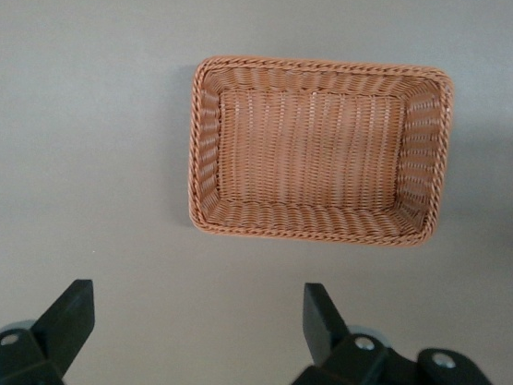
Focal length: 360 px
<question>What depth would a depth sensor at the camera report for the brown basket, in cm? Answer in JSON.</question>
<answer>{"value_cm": 54.6}</answer>
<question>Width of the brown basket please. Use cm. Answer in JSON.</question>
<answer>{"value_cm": 24.4}</answer>
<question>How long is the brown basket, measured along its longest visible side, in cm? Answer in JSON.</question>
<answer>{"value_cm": 34.3}</answer>
